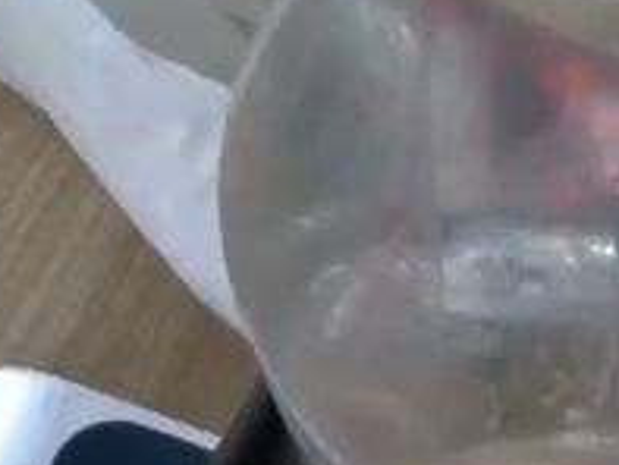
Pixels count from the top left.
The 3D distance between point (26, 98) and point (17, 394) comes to 9 cm.
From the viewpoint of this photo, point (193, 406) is 27 cm away.
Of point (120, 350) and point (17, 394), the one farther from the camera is point (120, 350).
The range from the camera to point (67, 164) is 27 cm.
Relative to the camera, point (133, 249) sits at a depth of 28 cm.
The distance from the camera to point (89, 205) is 27 cm.
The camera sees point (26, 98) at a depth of 27 cm.
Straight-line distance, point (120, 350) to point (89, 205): 4 cm.
